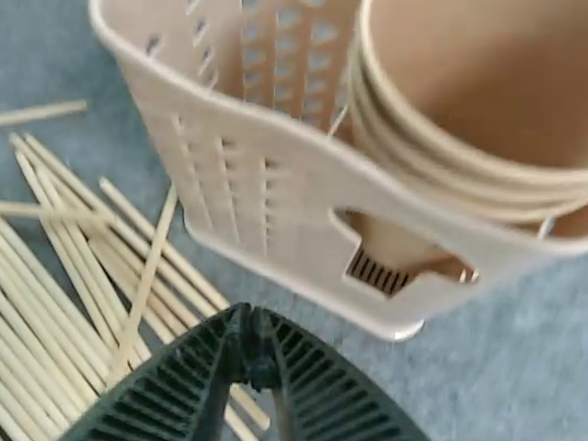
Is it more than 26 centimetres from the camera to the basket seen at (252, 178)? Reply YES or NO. NO.
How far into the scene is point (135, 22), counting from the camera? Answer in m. The z-distance from the camera to point (135, 22) is 0.150 metres.
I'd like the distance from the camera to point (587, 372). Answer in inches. From the lens, point (587, 372) is about 10.1 inches away.
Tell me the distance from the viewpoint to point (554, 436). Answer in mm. Point (554, 436) is at a depth of 244 millimetres.
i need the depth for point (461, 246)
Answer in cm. In camera coordinates, point (461, 246) has a depth of 13.2 centimetres.
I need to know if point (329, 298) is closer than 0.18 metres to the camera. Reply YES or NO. NO.
